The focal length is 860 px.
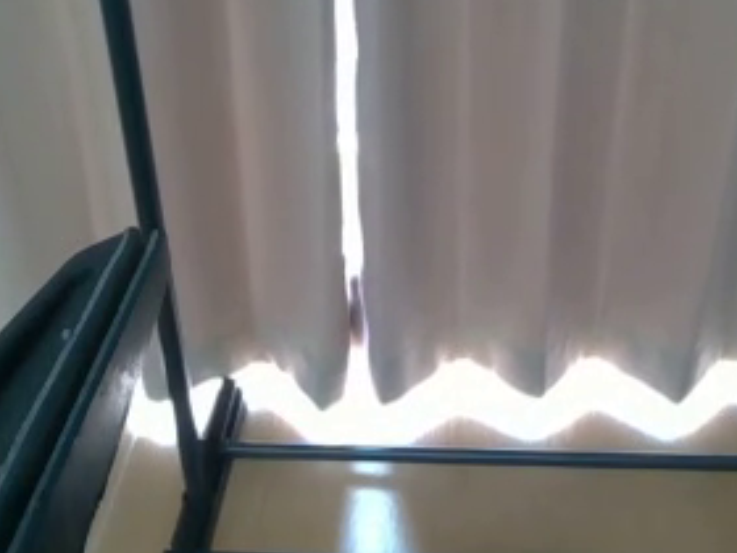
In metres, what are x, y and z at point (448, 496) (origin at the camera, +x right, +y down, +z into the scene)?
(0.095, 0.257, 1.006)

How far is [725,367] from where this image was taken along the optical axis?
1.10m

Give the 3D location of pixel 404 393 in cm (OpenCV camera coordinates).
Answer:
(4.7, 15.1, 111.8)

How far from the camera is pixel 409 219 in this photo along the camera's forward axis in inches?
39.24

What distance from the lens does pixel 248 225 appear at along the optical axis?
3.456 feet

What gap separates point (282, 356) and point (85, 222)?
29.5 cm

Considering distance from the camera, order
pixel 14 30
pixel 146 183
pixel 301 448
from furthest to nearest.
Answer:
pixel 301 448, pixel 14 30, pixel 146 183

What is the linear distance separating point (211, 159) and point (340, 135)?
0.16m

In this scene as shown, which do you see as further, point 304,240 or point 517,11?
point 304,240

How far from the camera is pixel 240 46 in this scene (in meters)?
0.92

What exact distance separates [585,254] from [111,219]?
1.857 ft

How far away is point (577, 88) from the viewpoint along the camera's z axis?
0.89 m

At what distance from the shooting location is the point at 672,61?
87.1 centimetres

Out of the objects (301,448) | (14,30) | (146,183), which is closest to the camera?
(146,183)

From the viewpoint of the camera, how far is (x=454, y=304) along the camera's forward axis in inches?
42.37

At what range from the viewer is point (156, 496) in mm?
1026

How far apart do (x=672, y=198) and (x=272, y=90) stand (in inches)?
17.87

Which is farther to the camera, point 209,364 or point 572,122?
point 209,364

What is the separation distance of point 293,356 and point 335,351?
6.6 cm

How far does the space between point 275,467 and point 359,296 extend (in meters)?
0.23

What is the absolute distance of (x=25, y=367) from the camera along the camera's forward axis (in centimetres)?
16.9

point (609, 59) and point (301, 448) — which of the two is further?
point (301, 448)

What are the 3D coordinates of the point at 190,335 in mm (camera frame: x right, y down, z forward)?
(-224, 75, 1112)
